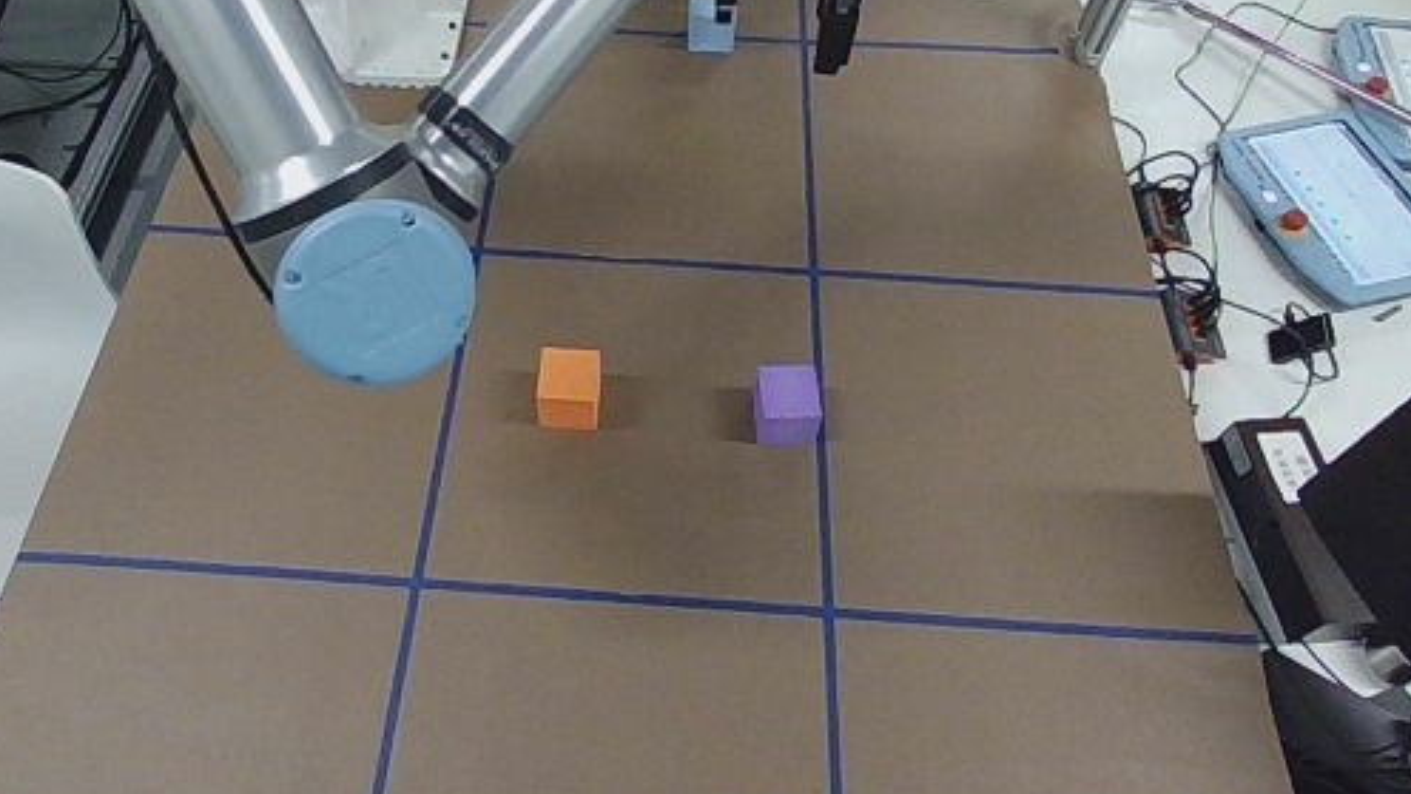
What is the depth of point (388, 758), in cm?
93.0
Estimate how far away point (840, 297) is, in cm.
121.5
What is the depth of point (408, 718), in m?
0.945
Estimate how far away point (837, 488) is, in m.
1.076
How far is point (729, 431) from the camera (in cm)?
111.1
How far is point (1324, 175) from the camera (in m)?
1.423
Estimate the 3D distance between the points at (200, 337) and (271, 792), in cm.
49.6
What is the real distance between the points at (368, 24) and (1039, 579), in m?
1.059
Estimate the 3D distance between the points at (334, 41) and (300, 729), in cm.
88.5
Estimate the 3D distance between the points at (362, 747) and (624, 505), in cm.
32.7
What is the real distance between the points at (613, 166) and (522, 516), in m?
0.476
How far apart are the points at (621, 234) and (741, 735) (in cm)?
57.6
